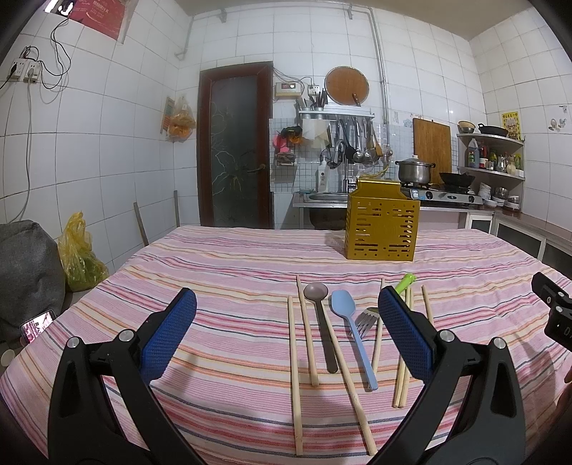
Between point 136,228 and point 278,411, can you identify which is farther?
point 136,228

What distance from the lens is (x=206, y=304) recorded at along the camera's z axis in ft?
0.916

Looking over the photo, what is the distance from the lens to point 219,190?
1.794 metres

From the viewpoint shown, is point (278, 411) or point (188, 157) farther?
point (188, 157)

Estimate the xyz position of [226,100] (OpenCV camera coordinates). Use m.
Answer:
(-0.499, -1.068, 1.590)

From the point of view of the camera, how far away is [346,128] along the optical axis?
1524 mm

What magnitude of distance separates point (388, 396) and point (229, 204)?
1.811 metres

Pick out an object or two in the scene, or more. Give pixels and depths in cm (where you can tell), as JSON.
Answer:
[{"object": "red poster", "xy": [98, 18]}, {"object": "door", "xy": [234, 142], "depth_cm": 168.2}]

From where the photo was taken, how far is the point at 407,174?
1.295 meters

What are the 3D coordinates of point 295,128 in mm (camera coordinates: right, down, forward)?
(72, -728, 1502)

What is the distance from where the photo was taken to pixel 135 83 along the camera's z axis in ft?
3.325

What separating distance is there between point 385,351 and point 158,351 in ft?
0.714

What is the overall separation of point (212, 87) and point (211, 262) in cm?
178.4

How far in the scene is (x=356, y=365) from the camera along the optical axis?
179 mm

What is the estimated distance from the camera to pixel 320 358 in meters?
0.193

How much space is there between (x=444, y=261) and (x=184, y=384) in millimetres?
500

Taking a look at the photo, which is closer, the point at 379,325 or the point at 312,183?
the point at 379,325

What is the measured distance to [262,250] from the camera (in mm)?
480
